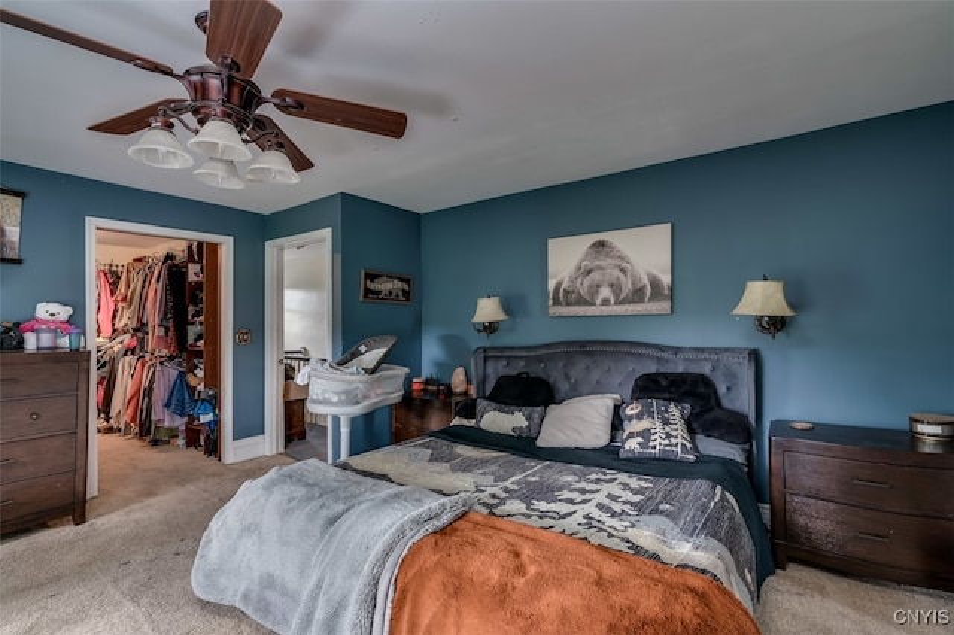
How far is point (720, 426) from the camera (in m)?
2.711
